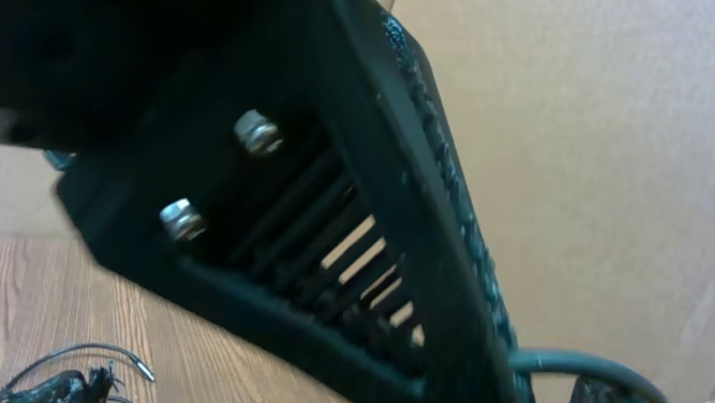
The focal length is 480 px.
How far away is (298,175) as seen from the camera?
79 mm

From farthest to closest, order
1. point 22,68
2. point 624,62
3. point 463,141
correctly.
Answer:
point 463,141
point 624,62
point 22,68

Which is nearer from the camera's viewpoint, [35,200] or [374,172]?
[374,172]

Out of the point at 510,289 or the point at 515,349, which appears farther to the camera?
the point at 510,289

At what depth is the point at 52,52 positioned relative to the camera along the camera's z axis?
71 mm

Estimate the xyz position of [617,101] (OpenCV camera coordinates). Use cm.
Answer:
(27.3, -10.4, 51.1)

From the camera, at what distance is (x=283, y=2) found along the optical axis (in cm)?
6.8

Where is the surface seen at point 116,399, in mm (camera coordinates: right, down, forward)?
(-275, 226, 521)

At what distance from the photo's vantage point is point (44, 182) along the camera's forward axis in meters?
0.811

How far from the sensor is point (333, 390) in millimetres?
81

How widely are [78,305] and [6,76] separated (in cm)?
71.5

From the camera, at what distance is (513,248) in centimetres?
60.6

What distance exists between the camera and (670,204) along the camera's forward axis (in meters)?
0.455

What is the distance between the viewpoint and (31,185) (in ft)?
2.634

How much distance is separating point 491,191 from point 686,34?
26.8 centimetres

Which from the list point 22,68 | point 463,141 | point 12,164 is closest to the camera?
point 22,68

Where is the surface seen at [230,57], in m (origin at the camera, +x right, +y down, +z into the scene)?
(-0.019, -0.022, 0.073)

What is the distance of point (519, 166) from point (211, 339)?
487 millimetres

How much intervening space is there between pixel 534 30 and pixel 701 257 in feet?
1.106

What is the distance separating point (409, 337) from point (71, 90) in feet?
0.227

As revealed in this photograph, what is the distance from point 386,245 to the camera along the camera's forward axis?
74 mm

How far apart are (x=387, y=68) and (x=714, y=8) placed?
1.697 feet

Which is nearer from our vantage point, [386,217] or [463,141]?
[386,217]
